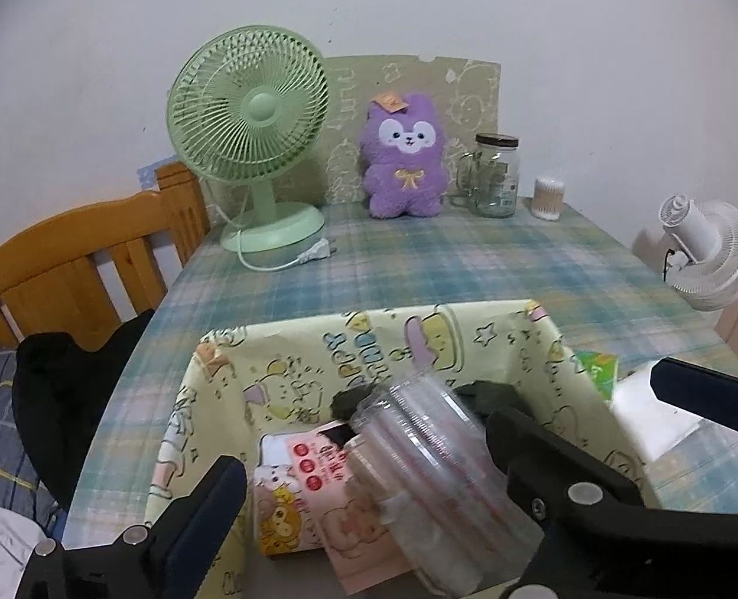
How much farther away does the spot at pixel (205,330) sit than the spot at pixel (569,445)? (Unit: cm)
roughly 29.7cm
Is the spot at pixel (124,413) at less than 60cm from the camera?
yep
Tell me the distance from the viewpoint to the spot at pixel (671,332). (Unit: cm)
roughly 31.8cm
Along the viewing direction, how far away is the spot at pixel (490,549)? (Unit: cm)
roughly 11.8cm
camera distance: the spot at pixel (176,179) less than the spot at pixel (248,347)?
nope
